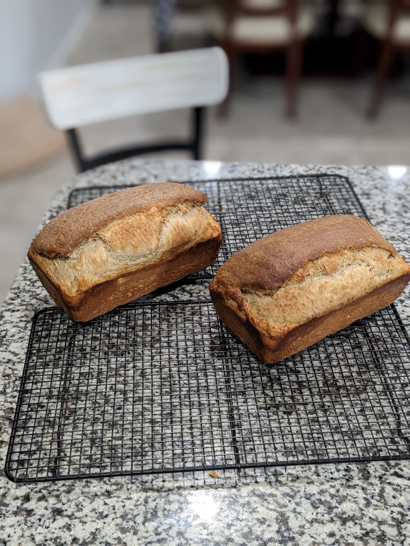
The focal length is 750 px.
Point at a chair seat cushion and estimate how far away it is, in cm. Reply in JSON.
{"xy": [260, 28], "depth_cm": 303.7}
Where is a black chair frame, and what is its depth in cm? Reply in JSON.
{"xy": [139, 150], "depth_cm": 203.0}
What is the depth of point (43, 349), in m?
1.442
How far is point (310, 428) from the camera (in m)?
1.335
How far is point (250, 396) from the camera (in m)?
1.375
